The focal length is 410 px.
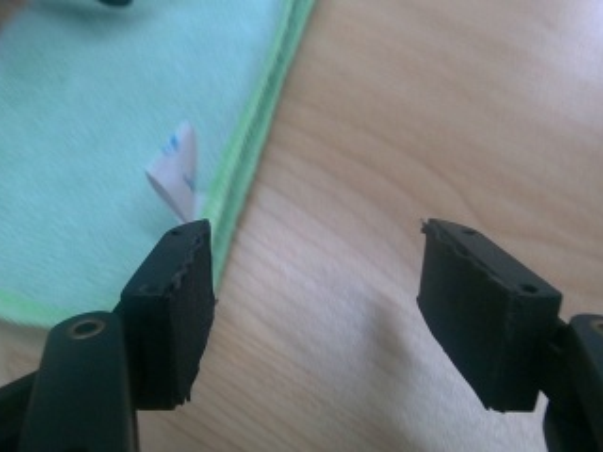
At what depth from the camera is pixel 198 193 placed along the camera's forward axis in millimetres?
146

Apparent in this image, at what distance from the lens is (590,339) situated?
0.207ft

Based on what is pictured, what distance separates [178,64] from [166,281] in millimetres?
133

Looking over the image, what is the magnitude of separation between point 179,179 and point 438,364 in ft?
0.33

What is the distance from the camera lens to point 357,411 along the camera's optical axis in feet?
0.38

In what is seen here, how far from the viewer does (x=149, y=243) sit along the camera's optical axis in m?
0.14

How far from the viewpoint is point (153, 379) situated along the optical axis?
6.8 centimetres

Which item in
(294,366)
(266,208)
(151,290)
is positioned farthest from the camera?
(266,208)

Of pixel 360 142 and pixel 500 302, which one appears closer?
pixel 500 302

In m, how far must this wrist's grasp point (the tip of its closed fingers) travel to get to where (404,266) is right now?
0.04

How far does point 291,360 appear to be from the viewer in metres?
0.12

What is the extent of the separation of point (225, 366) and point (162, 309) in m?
0.06

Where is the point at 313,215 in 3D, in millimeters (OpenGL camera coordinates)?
(4, 4, -143)

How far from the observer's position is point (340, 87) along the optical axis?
0.17m

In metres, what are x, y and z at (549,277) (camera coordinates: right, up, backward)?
(0.080, -0.017, -0.136)

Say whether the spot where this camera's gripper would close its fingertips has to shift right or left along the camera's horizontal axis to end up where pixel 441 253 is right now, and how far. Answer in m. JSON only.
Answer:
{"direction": "right", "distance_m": 0.027}

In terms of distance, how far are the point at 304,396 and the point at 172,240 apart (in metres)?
0.06

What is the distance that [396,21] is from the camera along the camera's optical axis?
18.6 cm

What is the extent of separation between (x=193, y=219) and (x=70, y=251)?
0.04 metres

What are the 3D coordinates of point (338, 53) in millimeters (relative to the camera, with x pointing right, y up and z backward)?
(16, 74, -177)

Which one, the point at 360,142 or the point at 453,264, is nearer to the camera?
the point at 453,264

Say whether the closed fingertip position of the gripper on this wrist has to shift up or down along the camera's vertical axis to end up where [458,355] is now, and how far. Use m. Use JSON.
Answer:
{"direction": "down", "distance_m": 0.020}

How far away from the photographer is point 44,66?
0.561 ft

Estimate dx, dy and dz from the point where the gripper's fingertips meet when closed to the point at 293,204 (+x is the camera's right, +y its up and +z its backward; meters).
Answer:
(-0.007, 0.014, -0.032)

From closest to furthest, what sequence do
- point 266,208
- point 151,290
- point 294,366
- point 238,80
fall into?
point 151,290 < point 294,366 < point 266,208 < point 238,80
